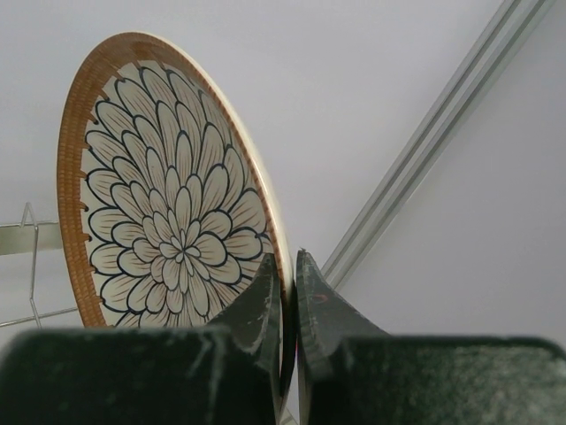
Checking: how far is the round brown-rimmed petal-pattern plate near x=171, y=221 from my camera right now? 217 millimeters
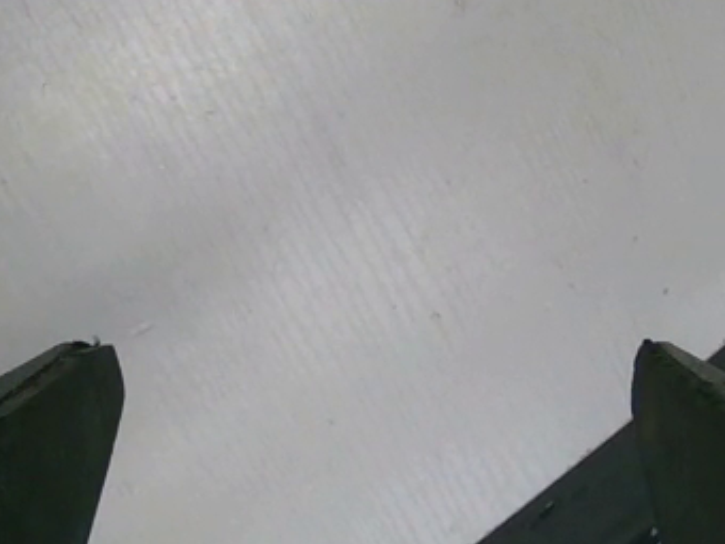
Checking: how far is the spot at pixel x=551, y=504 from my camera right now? 386 millimeters
